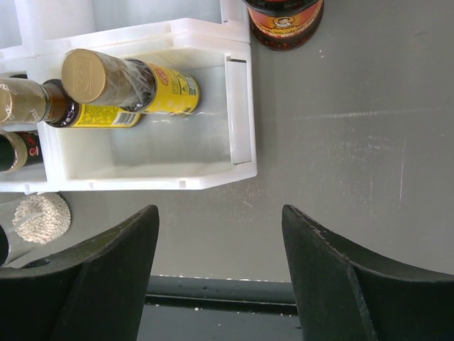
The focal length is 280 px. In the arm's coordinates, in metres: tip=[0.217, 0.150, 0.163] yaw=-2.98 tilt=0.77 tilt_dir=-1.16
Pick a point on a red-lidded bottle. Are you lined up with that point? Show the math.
Red-lidded bottle: at (282, 24)
Going straight down, the gripper lands at: (249, 179)
Offset right in the picture ≈ 0.028 m
Offset up in the picture ≈ 0.119 m
Picture right, in the arm's axes = (cos(yaw), sin(yaw)) = (cos(-2.98), sin(-2.98)) = (-0.987, -0.161)
Picture up, in the arm's axes = (-sin(yaw), cos(yaw)) = (0.161, -0.987)
Move = offset right · picture right + offset up · picture up = 0.028 · (-0.987, -0.161) + 0.119 · (0.161, -0.987) = (-0.008, -0.122) m
Target = tip + move = (0.217, 0.150) + (-0.008, -0.122) = (0.209, 0.028) m
Distance to move = √((-0.008)² + (-0.122)²) = 0.122 m
Lined up (within 0.02 m)? 0.122 ≥ 0.02, so no
